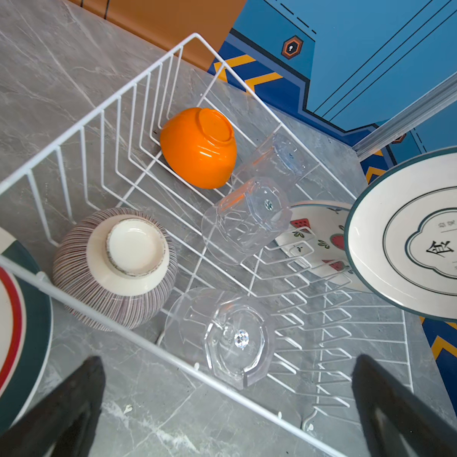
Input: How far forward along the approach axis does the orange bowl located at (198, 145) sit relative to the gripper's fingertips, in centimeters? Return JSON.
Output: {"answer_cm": 26.9}
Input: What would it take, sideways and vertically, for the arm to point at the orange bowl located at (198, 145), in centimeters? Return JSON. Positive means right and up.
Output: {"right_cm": -3.6, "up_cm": 2.6}
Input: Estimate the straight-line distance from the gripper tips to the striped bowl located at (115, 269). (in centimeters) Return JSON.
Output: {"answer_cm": 14.4}
